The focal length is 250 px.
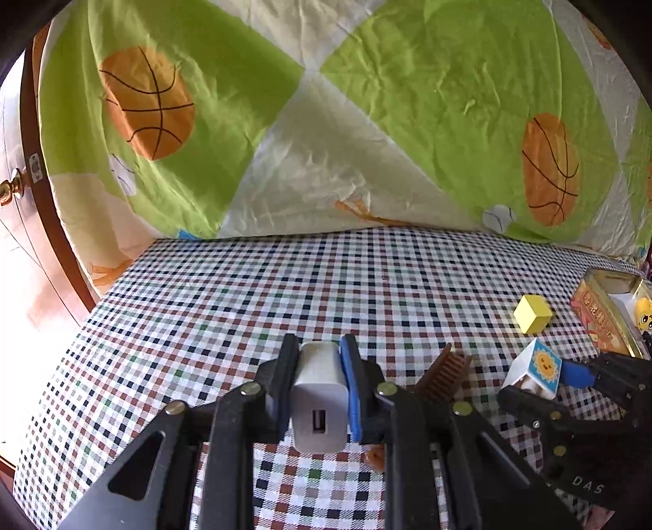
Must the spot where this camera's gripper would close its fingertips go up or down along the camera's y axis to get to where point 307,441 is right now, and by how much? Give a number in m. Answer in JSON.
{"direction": "down", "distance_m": 0.030}

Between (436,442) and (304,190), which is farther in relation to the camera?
(304,190)

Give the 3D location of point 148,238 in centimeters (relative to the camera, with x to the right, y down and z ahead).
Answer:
(-26.2, -6.2, 31.7)

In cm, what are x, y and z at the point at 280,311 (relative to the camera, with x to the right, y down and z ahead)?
(-3.2, 2.8, 20.9)

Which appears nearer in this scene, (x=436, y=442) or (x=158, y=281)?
(x=436, y=442)

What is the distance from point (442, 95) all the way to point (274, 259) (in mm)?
254

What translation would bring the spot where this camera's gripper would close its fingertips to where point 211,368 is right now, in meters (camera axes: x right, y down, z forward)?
(-0.079, 0.031, 0.033)

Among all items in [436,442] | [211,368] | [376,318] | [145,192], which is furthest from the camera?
[145,192]

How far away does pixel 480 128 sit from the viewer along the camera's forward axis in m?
0.188

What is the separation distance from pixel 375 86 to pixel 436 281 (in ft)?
0.673

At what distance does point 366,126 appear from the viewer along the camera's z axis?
223 millimetres

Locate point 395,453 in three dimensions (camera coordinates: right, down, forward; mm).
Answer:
(19, 44, 49)

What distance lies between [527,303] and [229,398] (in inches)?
9.58

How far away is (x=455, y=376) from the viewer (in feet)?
0.446

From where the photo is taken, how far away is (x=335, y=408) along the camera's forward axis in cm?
8.1

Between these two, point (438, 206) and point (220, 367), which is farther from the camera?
point (438, 206)

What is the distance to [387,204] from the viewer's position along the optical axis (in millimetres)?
285

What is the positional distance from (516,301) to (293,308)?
0.768ft

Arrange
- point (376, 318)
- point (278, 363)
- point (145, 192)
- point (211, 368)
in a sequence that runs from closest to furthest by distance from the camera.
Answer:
1. point (278, 363)
2. point (211, 368)
3. point (376, 318)
4. point (145, 192)

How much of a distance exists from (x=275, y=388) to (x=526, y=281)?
1.021ft

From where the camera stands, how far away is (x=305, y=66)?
0.590 ft

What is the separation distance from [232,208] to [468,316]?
26.8cm

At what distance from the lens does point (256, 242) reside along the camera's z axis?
0.993 feet

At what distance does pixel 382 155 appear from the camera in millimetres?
244

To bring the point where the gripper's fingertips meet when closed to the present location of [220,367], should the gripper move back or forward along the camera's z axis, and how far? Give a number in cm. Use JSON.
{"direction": "forward", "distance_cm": 3.4}

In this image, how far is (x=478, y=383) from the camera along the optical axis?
0.141 m

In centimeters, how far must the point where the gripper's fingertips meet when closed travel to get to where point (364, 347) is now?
6.1
